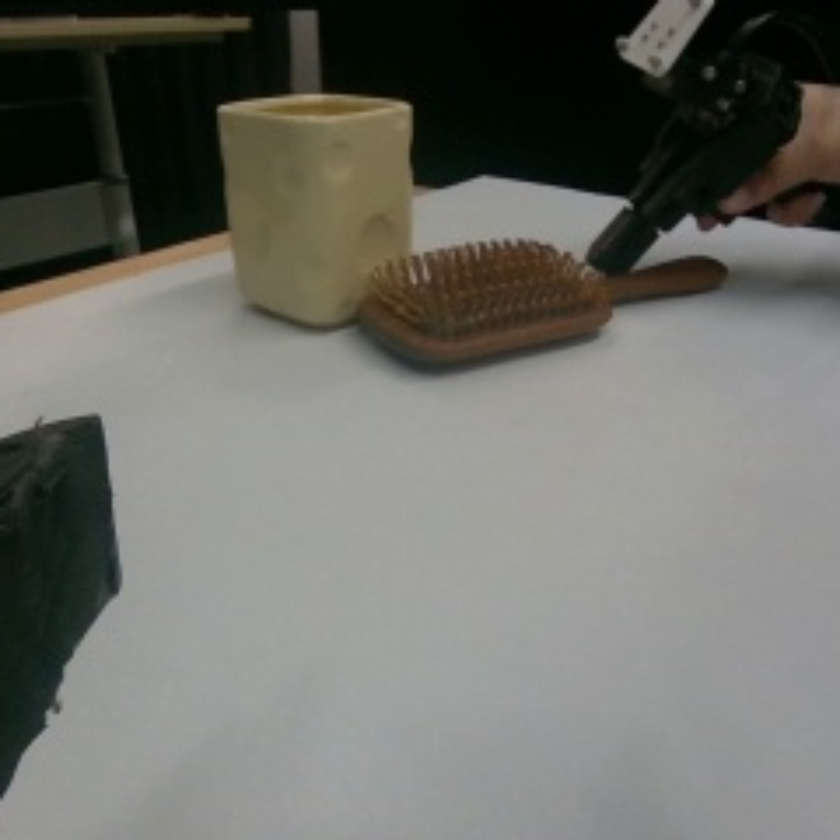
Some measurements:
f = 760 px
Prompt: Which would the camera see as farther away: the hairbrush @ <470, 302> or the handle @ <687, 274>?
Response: The handle

